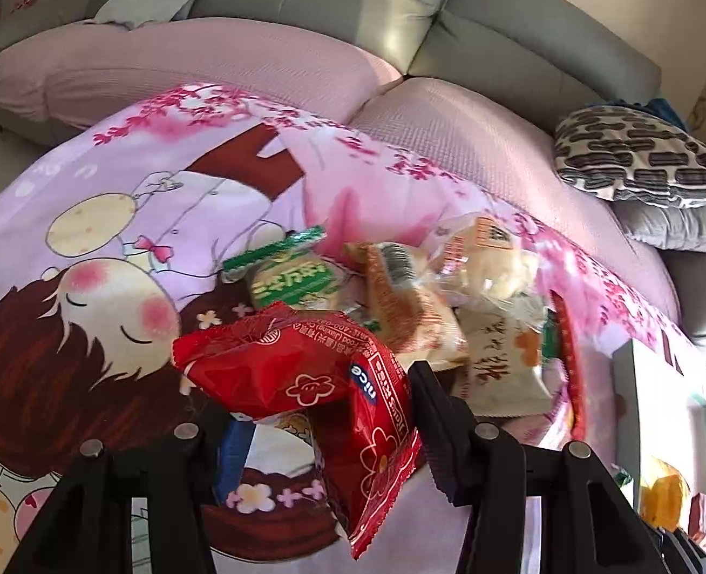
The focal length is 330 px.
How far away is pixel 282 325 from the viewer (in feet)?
0.295

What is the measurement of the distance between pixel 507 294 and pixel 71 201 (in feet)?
1.027

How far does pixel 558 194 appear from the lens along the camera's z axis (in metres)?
0.434

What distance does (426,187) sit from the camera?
316mm

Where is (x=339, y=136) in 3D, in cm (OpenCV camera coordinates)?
(-1.3, -16.4, 33.7)

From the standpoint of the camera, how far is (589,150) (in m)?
0.442

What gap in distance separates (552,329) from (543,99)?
810 mm

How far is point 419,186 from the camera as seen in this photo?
0.314 m

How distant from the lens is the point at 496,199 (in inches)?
14.18

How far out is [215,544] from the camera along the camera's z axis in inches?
4.17

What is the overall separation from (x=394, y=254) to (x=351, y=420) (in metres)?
0.137

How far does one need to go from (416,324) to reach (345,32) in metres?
0.888

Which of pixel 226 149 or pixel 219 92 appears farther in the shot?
pixel 219 92

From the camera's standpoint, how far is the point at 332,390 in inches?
3.13

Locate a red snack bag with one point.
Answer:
[313,377]

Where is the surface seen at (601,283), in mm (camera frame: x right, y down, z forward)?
(310, -3, 327)

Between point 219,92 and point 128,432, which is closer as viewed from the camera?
point 128,432

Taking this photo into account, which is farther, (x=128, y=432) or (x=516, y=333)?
(x=516, y=333)
